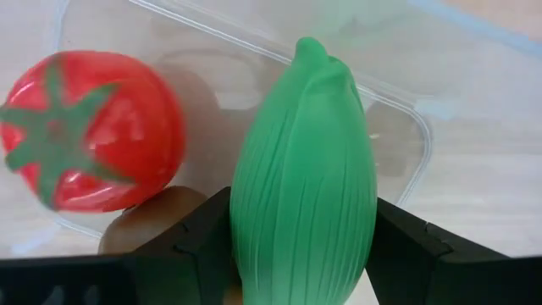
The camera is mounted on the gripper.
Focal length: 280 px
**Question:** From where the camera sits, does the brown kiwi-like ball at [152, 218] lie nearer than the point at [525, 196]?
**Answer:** yes

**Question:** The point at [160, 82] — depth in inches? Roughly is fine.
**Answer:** 4

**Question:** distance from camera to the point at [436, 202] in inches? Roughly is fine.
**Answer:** 5

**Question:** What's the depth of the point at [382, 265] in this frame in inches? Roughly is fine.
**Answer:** 3

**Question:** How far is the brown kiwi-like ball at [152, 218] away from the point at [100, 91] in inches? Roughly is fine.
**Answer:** 2

